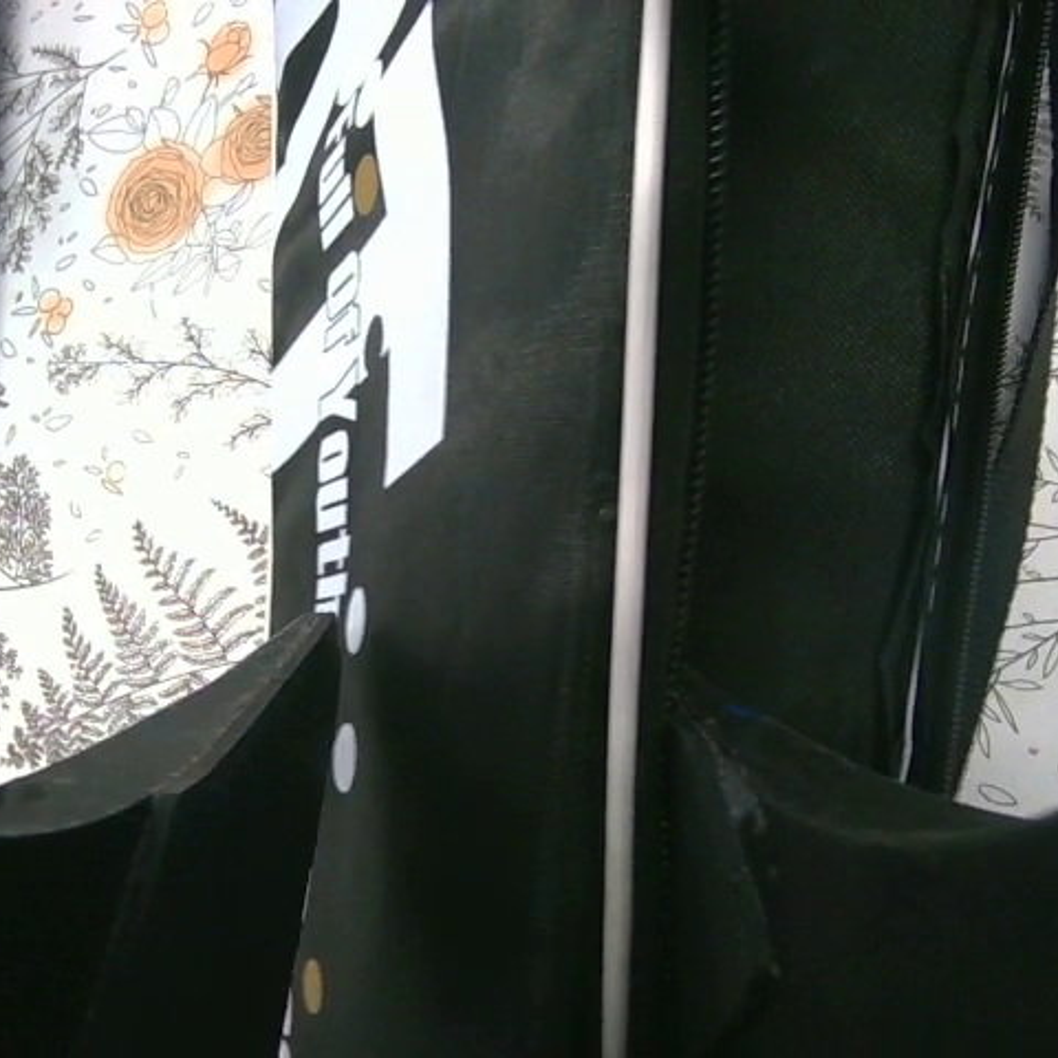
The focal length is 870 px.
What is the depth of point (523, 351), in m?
0.118
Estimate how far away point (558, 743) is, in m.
0.106
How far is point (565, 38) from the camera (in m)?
0.116
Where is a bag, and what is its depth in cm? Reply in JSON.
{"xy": [662, 331], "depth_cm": 10.3}
